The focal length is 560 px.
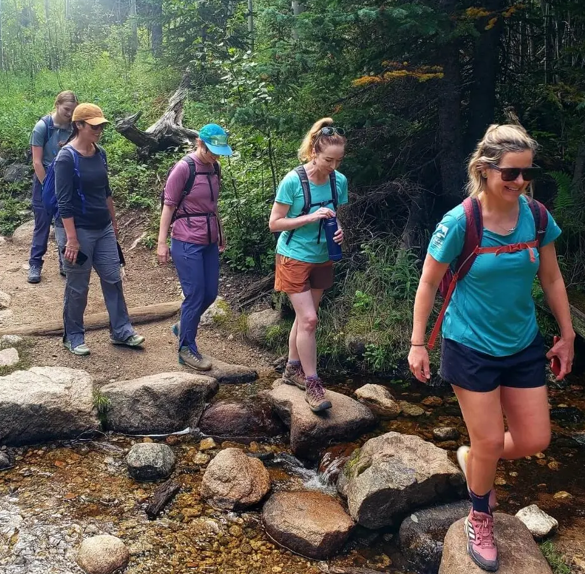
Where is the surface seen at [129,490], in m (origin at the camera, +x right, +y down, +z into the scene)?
(-1.20, 1.50, 4.17)

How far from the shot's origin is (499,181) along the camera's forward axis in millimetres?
2702

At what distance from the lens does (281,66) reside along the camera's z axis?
667 cm

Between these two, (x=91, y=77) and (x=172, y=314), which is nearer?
(x=172, y=314)

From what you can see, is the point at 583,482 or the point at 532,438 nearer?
the point at 532,438

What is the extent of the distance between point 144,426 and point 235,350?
1994mm

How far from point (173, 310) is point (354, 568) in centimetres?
475

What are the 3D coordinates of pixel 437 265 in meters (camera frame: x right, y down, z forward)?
(0.72, -0.11, 2.82)

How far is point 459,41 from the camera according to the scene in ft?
23.0

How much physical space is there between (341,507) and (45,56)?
22.7m

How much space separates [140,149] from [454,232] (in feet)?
34.2

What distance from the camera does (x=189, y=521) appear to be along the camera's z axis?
12.7ft

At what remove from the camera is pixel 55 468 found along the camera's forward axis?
441 centimetres

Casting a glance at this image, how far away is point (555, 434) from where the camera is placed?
5.03m

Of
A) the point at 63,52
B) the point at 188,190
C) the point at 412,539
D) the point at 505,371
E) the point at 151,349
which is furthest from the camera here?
the point at 63,52

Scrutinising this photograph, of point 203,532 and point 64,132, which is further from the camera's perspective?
point 64,132

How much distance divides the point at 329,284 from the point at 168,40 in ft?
46.9

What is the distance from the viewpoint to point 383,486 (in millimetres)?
3889

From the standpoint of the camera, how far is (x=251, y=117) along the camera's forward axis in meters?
7.06

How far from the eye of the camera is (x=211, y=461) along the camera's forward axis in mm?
4375

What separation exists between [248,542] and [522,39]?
24.7 feet

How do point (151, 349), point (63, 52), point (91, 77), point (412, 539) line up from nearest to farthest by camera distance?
point (412, 539) < point (151, 349) < point (91, 77) < point (63, 52)

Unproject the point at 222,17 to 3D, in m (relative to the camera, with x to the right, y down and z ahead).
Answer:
(-1.93, -7.37, 15.45)
